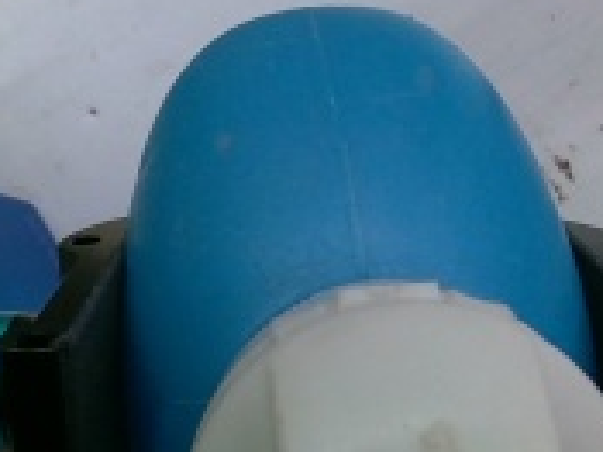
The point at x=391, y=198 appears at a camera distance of 3.3 in.
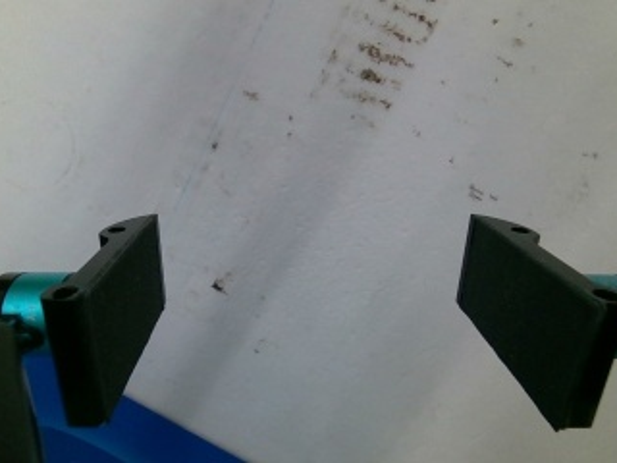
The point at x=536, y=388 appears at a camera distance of 3.3 in.
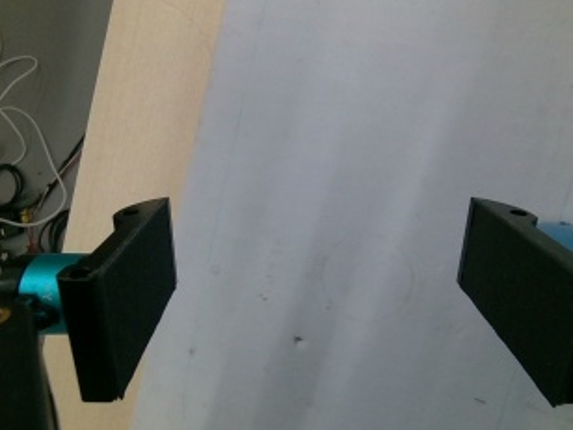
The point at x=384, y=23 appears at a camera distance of 8.6 in.
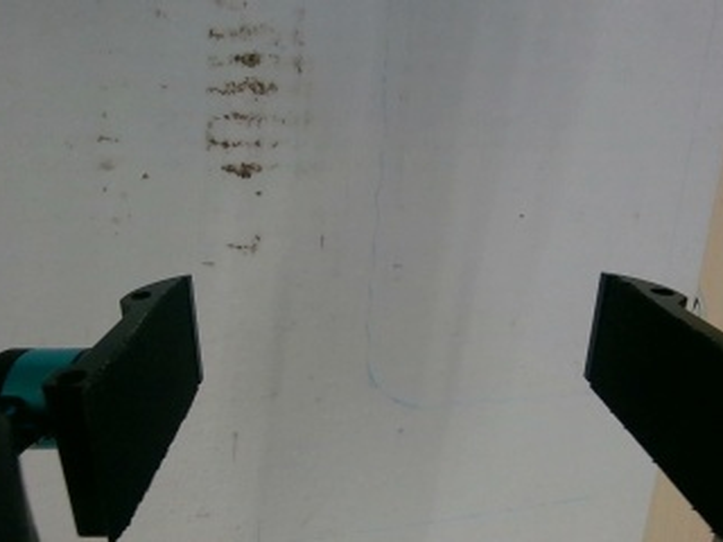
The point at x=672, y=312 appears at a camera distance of 3.3 in.
